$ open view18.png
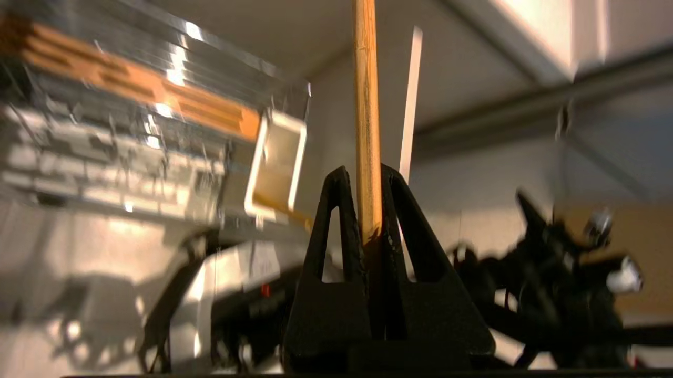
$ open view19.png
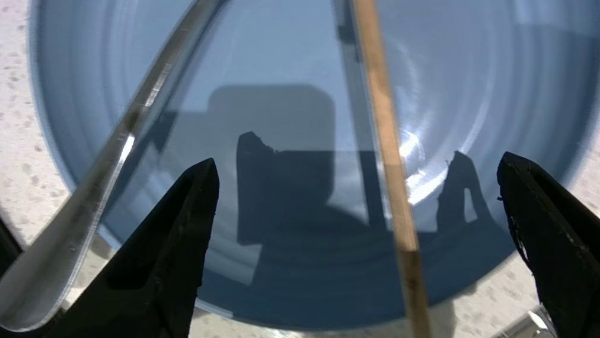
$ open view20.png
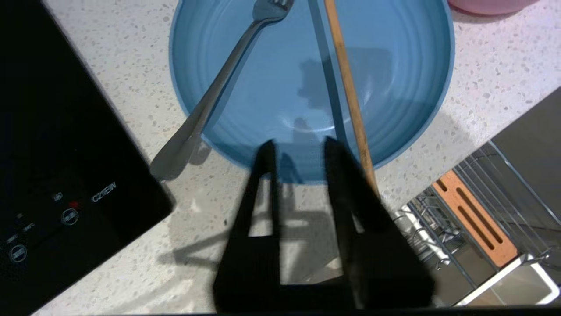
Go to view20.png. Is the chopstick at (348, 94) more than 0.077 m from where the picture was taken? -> Yes.
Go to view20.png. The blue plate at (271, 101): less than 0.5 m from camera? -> Yes.
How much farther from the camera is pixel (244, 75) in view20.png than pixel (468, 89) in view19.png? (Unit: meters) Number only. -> 0.083
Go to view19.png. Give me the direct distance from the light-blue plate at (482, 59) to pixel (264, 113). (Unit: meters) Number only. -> 0.092
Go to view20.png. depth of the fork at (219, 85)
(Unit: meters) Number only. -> 0.222
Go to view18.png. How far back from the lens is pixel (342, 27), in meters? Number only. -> 0.552
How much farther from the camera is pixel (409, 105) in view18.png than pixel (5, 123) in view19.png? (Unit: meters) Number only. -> 0.245
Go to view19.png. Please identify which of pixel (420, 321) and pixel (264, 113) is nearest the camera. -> pixel (420, 321)
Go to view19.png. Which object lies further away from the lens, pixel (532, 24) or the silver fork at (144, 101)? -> silver fork at (144, 101)
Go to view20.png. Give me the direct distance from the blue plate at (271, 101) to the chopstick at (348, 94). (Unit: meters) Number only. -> 0.064
